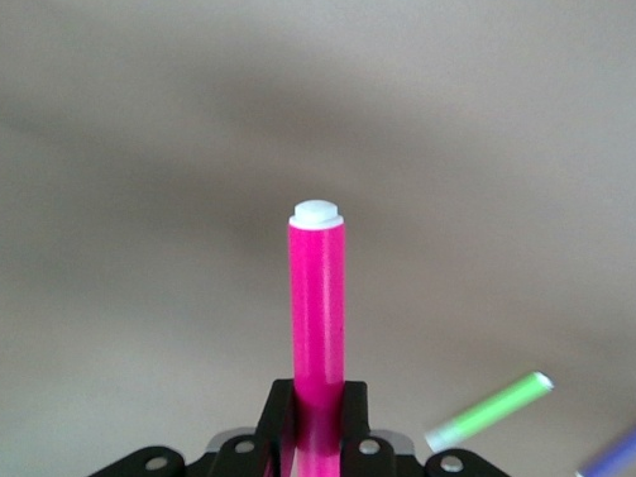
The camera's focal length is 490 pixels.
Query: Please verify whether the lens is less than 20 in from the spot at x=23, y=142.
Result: Yes
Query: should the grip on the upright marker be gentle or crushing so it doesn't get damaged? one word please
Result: gentle
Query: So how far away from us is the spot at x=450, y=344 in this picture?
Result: 16.9 in
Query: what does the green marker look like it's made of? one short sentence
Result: it looks like it's made of plastic.
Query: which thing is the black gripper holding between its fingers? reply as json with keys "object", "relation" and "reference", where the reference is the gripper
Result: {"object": "pink marker", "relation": "held between the fingers of", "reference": "black gripper"}
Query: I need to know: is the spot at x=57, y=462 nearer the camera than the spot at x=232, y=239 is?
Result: No
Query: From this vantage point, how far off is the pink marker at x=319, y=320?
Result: 5.4 in
